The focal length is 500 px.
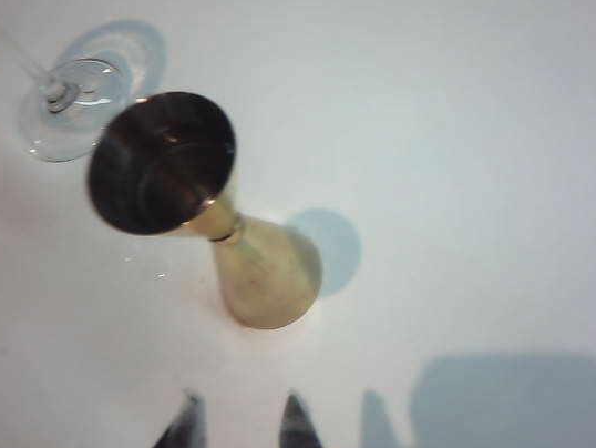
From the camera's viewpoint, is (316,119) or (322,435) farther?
(316,119)

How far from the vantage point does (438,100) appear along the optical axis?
0.27 metres

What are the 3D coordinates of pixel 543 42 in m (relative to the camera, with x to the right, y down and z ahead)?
(0.132, -0.098, 0.272)

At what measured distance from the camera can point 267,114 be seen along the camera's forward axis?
28.8cm

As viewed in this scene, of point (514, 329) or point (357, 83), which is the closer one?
point (514, 329)

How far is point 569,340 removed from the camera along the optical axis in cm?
21.7

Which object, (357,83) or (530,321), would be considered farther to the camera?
(357,83)

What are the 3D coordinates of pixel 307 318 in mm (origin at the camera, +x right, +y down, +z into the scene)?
(4, 45, 241)

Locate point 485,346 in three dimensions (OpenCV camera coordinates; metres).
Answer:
(0.081, 0.053, 0.222)

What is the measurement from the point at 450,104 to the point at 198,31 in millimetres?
166

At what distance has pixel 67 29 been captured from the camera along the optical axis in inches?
13.61

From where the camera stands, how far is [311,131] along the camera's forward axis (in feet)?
0.91

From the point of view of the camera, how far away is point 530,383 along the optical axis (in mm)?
214

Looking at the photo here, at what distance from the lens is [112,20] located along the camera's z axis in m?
0.34

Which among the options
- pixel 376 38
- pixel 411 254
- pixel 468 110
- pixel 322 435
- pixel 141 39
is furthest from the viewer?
pixel 141 39

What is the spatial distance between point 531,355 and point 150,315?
0.18m

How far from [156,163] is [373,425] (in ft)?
0.48

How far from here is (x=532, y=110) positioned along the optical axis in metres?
0.26

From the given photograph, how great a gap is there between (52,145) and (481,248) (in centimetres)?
25.2

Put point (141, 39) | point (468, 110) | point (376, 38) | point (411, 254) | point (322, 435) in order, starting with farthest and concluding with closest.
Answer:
point (141, 39)
point (376, 38)
point (468, 110)
point (411, 254)
point (322, 435)

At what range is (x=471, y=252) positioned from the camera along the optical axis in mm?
238

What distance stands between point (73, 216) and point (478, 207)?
219 millimetres

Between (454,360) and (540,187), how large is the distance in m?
0.09
